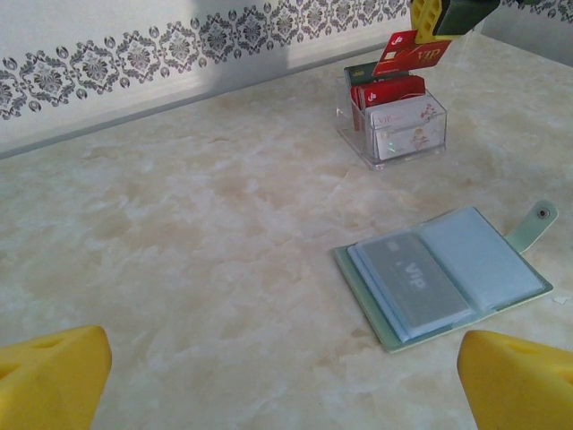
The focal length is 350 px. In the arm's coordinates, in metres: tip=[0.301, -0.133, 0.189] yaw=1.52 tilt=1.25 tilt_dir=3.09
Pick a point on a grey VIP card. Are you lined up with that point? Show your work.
Grey VIP card: at (416, 282)
Spot straight below the gripper: below the image
Offset right in the image ≈ 0.112 m
Offset up in the image ≈ 0.131 m
Image right, in the arm's axes = (cos(yaw), sin(yaw)) = (cos(1.52), sin(1.52)) = (0.051, 0.999)
Image up, in the arm's axes = (-sin(yaw), cos(yaw)) = (-0.999, 0.051)
Move = offset right × image right + offset up × image up = 0.112 × (0.051, 0.999) + 0.131 × (-0.999, 0.051) = (-0.125, 0.119) m
Target = tip + move = (0.301, -0.133) + (-0.125, 0.119) = (0.176, -0.014) m
Length of the move = √((-0.125)² + 0.119²) = 0.173 m
Lined up (within 0.02 m)? 0.173 ≥ 0.02, so no
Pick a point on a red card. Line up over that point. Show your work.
Red card: at (412, 55)
Spot straight below the gripper: below the image
Offset right in the image ≈ 0.130 m
Offset up in the image ≈ 0.325 m
Image right, in the arm's axes = (cos(yaw), sin(yaw)) = (cos(1.52), sin(1.52)) = (0.051, 0.999)
Image up, in the arm's axes = (-sin(yaw), cos(yaw)) = (-0.999, 0.051)
Move = offset right × image right + offset up × image up = 0.130 × (0.051, 0.999) + 0.325 × (-0.999, 0.051) = (-0.318, 0.146) m
Target = tip + move = (0.301, -0.133) + (-0.318, 0.146) = (-0.017, 0.013) m
Length of the move = √((-0.318)² + 0.146²) = 0.350 m
Lined up already (within 0.02 m)? 0.350 ≥ 0.02, so no
